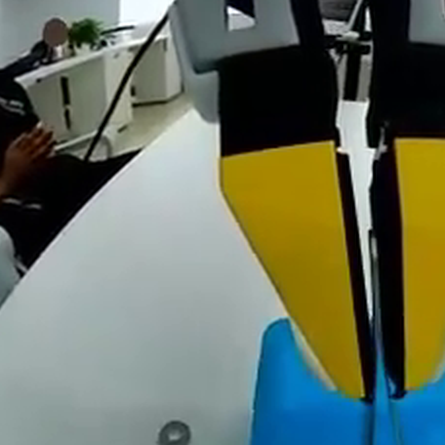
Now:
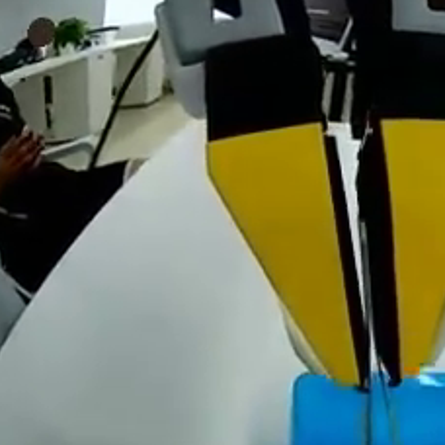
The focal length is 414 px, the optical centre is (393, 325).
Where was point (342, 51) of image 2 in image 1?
[352, 31]
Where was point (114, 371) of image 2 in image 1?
[102, 339]
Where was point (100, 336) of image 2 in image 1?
[93, 305]
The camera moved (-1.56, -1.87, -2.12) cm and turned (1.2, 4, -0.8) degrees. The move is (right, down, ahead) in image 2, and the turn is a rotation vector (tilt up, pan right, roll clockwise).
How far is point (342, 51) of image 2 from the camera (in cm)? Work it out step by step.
Same point in image 1: (352, 31)
Lens distortion: too large to triangulate
Depth ≈ 68.9 cm
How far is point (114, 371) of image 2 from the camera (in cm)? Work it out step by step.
Same point in image 1: (102, 339)
Lens distortion: too large to triangulate
Depth ≈ 21.1 cm
